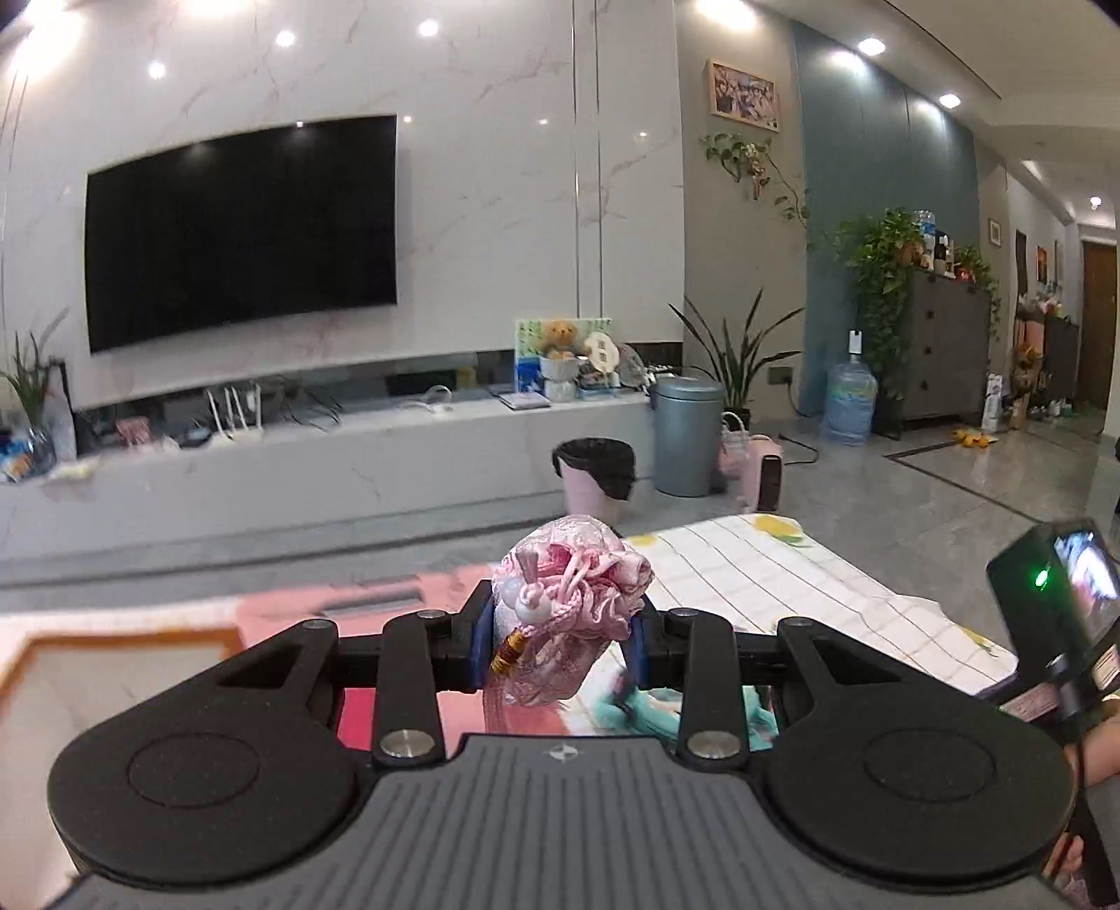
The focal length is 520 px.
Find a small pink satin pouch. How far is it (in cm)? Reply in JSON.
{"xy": [571, 603], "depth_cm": 12.1}
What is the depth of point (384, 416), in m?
1.72
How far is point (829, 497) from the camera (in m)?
1.81
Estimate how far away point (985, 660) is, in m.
0.37
